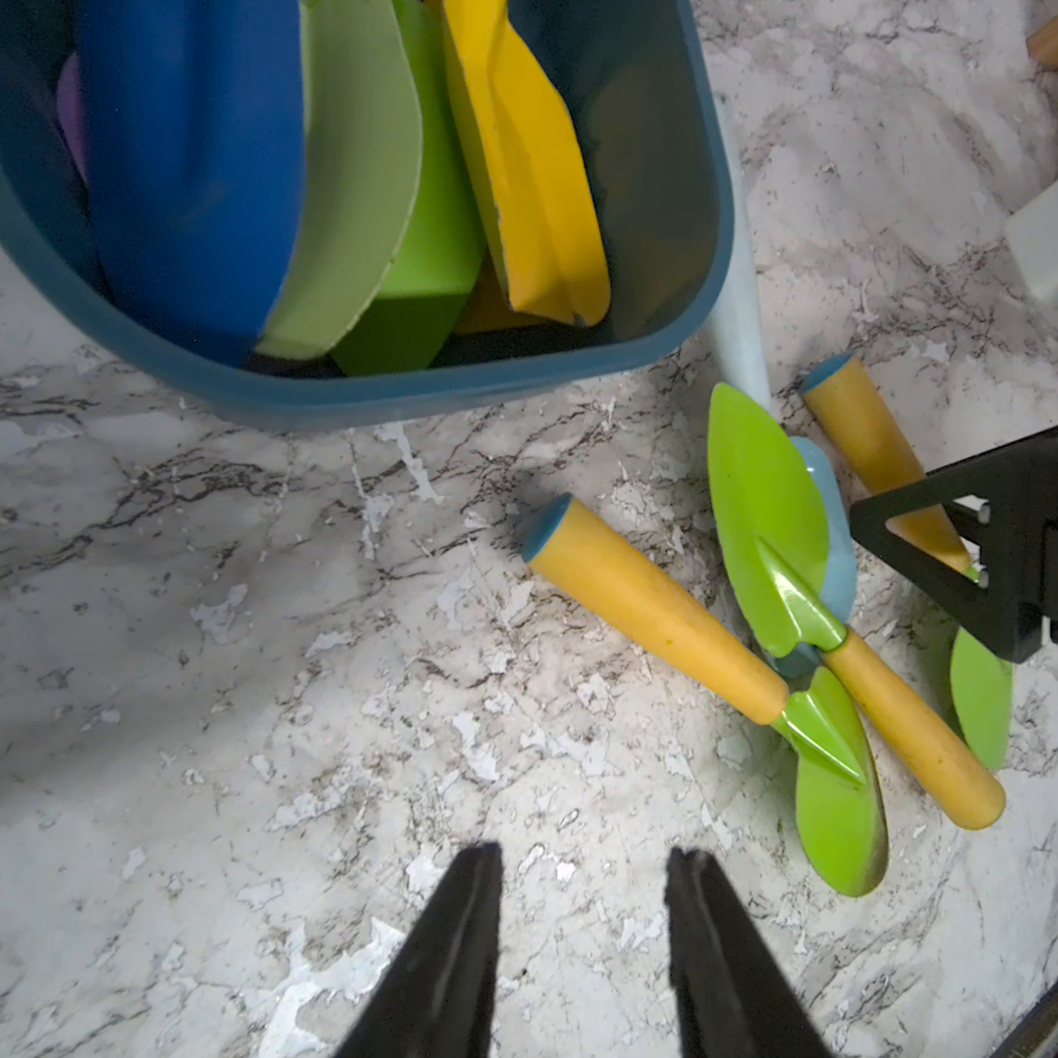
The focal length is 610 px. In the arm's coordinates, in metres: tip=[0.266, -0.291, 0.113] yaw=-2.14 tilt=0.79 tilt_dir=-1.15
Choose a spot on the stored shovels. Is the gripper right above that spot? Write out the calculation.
Stored shovels: pixel (363, 165)
Going straight down, the gripper lands at: (417, 766)
Offset right in the picture ~ -0.033 m
Offset up in the picture ~ 0.135 m
Picture right, in the arm's axes = (cos(yaw), sin(yaw)) = (cos(-2.14), sin(-2.14)) = (-0.539, -0.842)
Picture up, in the arm's axes = (-sin(yaw), cos(yaw)) = (0.842, -0.539)
Move = offset right * picture right + offset up * picture up = -0.033 * (-0.539, -0.842) + 0.135 * (0.842, -0.539) = (0.131, -0.045) m
New position = tip + move = (0.266, -0.291) + (0.131, -0.045) = (0.397, -0.336) m
Distance to move = sqrt(0.131**2 + (-0.045)**2) = 0.139 m
Lined up (within 0.02 m)? 0.139 >= 0.02, so no
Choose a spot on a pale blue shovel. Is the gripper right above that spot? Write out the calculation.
Pale blue shovel: pixel (741, 336)
Going straight down, the gripper lands at: (417, 766)
Offset right in the picture ~ 0.114 m
Offset up in the picture ~ 0.144 m
Picture right, in the arm's axes = (cos(yaw), sin(yaw)) = (cos(-2.14), sin(-2.14)) = (-0.539, -0.842)
Picture up, in the arm's axes = (-sin(yaw), cos(yaw)) = (0.842, -0.539)
Move = offset right * picture right + offset up * picture up = 0.114 * (-0.539, -0.842) + 0.144 * (0.842, -0.539) = (0.060, -0.174) m
New position = tip + move = (0.266, -0.291) + (0.060, -0.174) = (0.326, -0.465) m
Distance to move = sqrt(0.060**2 + (-0.174)**2) = 0.184 m
Lined up (within 0.02 m)? 0.184 >= 0.02, so no
